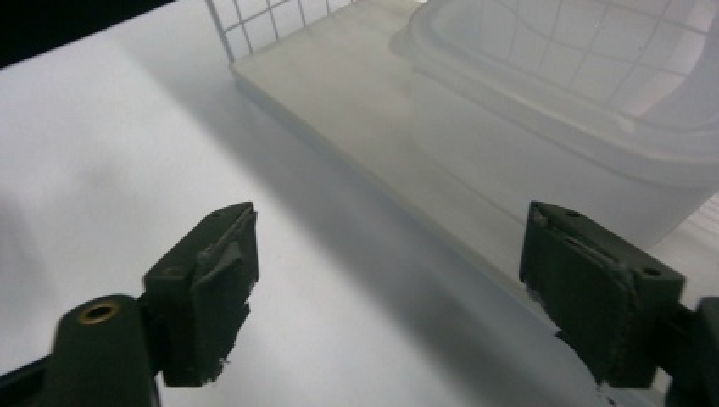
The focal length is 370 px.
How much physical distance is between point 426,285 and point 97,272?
0.537 feet

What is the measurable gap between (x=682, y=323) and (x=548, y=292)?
0.087 feet

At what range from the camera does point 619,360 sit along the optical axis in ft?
0.223

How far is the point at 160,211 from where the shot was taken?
0.673 ft

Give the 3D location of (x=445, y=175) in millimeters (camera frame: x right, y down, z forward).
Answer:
(42, -14, 181)

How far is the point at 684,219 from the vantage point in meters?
0.154

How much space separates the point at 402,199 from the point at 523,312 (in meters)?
0.072

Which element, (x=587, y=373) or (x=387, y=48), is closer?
(x=587, y=373)

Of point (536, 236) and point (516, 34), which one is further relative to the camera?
point (516, 34)

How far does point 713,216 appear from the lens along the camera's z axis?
0.156 metres

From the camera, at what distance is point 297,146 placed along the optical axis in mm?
226

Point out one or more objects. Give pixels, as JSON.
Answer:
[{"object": "translucent plastic container", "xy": [543, 144]}]

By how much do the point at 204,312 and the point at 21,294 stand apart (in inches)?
7.06

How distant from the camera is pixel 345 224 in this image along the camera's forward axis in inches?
7.45

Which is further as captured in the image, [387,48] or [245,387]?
[387,48]

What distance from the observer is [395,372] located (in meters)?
0.145

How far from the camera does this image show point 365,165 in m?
0.191

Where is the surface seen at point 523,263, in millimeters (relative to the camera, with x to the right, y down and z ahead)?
(44, 16, 99)
